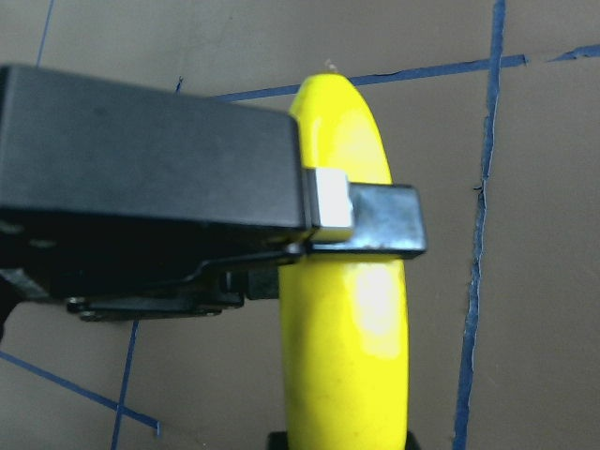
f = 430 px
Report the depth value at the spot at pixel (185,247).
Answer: about 8.7 cm
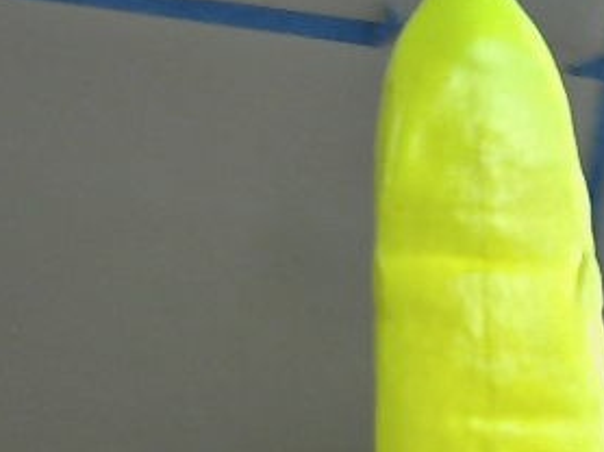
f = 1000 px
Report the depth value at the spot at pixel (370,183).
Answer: about 39.3 cm
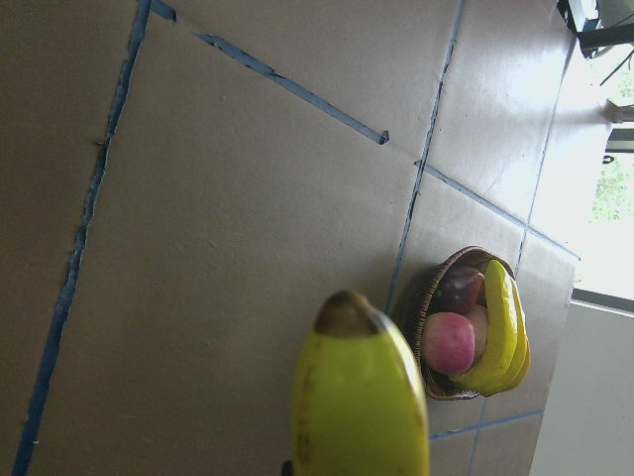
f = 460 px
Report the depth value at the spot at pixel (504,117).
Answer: about 76.6 cm
